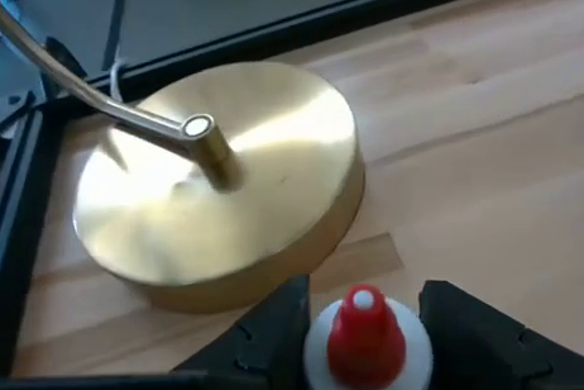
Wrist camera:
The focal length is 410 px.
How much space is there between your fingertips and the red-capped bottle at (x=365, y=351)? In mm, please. 32
